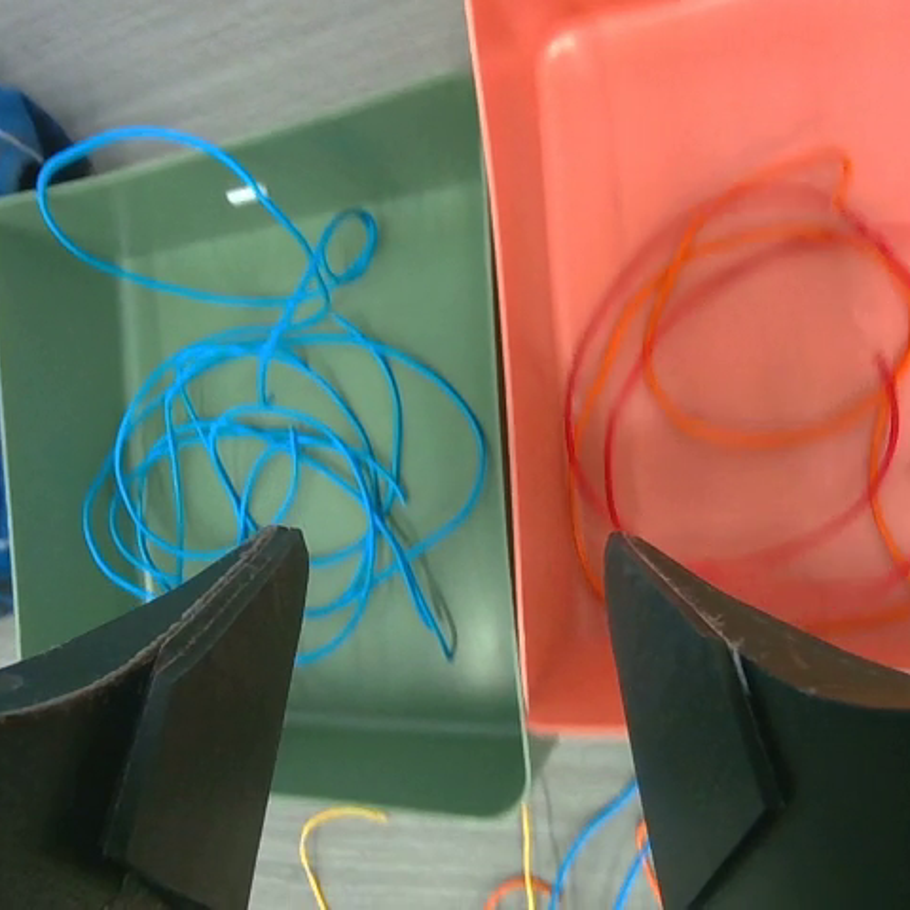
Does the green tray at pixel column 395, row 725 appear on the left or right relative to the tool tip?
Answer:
Looks like left.
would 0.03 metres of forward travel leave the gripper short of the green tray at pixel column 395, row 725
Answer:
Nope.
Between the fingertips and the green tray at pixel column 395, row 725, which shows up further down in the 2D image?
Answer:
The green tray at pixel column 395, row 725 is further down in the 2D image.
